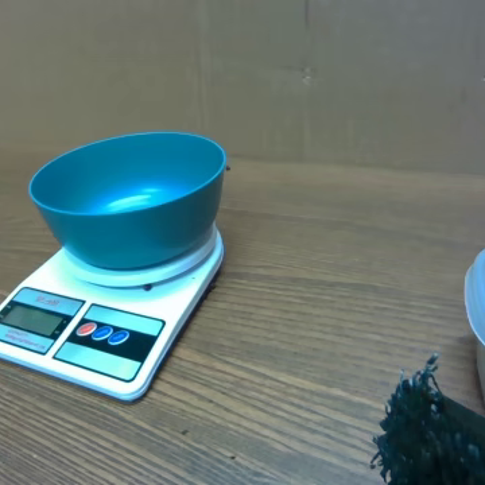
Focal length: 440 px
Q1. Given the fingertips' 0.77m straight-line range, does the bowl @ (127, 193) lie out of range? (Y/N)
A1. N

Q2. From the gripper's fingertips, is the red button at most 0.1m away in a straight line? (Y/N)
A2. N

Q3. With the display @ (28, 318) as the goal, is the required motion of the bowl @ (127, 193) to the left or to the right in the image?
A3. left

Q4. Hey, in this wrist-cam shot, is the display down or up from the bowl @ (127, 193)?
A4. down

